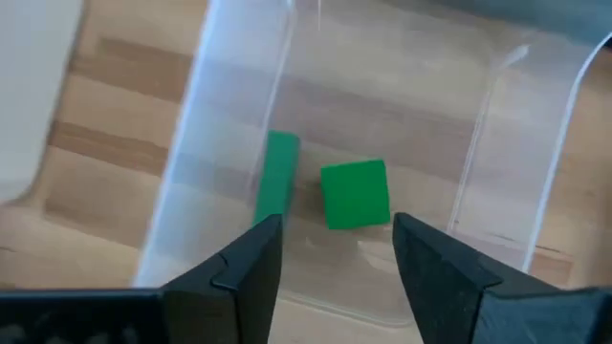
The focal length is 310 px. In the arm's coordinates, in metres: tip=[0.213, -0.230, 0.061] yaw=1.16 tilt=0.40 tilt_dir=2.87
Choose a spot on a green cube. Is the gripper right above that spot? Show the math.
Green cube: at (356, 194)
Going straight down, the gripper lands at: (339, 215)
Gap right in the picture ≈ 0.008 m
Gap up in the picture ≈ 0.010 m
Picture right, in the arm's axes = (cos(yaw), sin(yaw)) = (cos(1.16), sin(1.16)) = (0.399, 0.917)
Picture up, in the arm's axes = (-sin(yaw), cos(yaw)) = (-0.917, 0.399)
Move = gap right · picture right + gap up · picture up = 0.008 · (0.399, 0.917) + 0.010 · (-0.917, 0.399) = (-0.006, 0.011) m
New position = tip + move = (0.213, -0.230) + (-0.006, 0.011) = (0.207, -0.219) m
Length of the move = √((-0.006)² + 0.011²) = 0.013 m
Lined up (within 0.02 m)? 0.013 < 0.02, so yes
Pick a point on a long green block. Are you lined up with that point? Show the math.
Long green block: at (277, 182)
Going straight down, the gripper lands at: (339, 215)
Gap right in the picture ≈ -0.031 m
Gap up in the picture ≈ 0.016 m
Picture right, in the arm's axes = (cos(yaw), sin(yaw)) = (cos(1.16), sin(1.16)) = (0.399, 0.917)
Picture up, in the arm's axes = (-sin(yaw), cos(yaw)) = (-0.917, 0.399)
Move = gap right · picture right + gap up · picture up = -0.031 · (0.399, 0.917) + 0.016 · (-0.917, 0.399) = (-0.027, -0.022) m
New position = tip + move = (0.213, -0.230) + (-0.027, -0.022) = (0.186, -0.252) m
Length of the move = √((-0.027)² + (-0.022)²) = 0.035 m
Lined up (within 0.02 m)? 0.035 ≥ 0.02, so no
